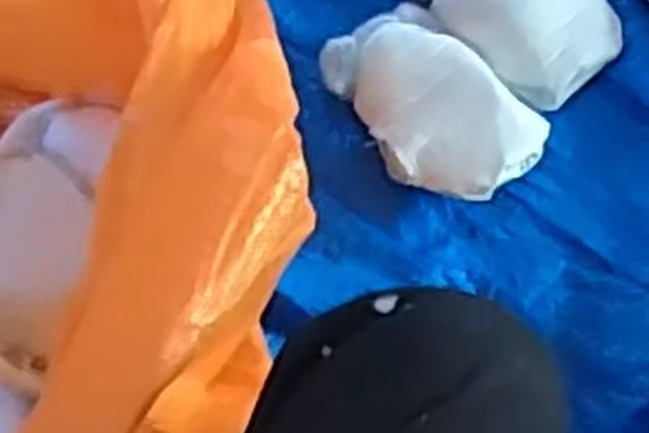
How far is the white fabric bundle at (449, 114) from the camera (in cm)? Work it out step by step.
Edge pixels: (328, 39), (494, 194)
Actual size ≈ 18.2 cm
Size in pixels = sqrt((494 - 328)^2 + (194 - 39)^2) = 227 px
Focal length ≈ 1130 px
Depth = focal length * actual size / size in pixels = 1130 * 18.2 / 227 = 90.6 cm
